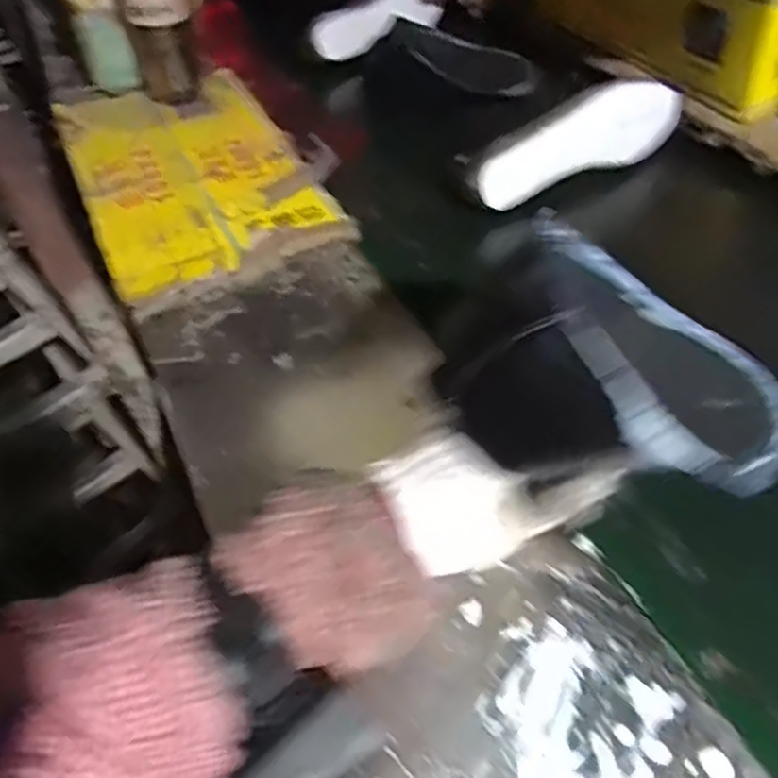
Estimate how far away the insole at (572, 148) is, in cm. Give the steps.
Endpoints: (468, 179), (682, 100)
Actual size ≈ 24.8 cm
Apparent size = sqrt((682 - 468)^2 + (179 - 100)^2) = 228 px
Focal length ≈ 680 px
Distance from the camera = focal length * actual size / apparent size = 680 * 24.8 / 228 = 74.0 cm
